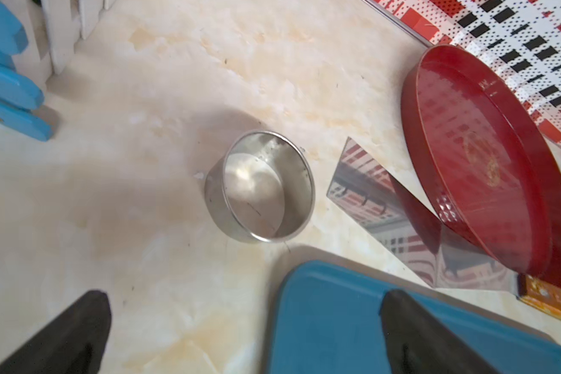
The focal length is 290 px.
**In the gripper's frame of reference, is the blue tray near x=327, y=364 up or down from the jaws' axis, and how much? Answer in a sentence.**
Go 12.4 centimetres down.

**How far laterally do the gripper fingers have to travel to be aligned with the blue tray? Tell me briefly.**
Close to 5.8 centimetres right.

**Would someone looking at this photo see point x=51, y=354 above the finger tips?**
No.

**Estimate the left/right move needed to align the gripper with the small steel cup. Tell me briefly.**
Best guess: 1.3 centimetres right.

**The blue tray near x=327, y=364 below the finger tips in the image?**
Yes.

